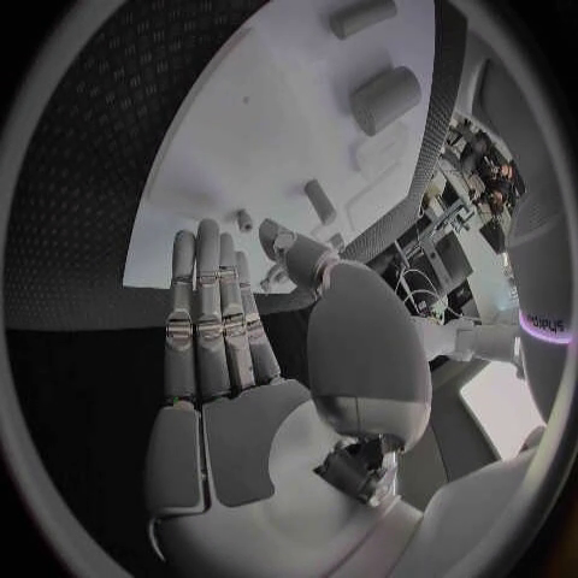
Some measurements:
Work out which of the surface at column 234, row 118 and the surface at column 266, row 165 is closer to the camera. The surface at column 234, row 118 is closer to the camera.
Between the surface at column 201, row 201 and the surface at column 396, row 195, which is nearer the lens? Pretty sure it's the surface at column 201, row 201.
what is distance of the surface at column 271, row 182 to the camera 13.7 cm.
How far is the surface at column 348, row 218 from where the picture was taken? Approximately 26.7 cm.
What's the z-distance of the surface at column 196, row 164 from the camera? The camera is 8.9 cm from the surface at column 196, row 164.
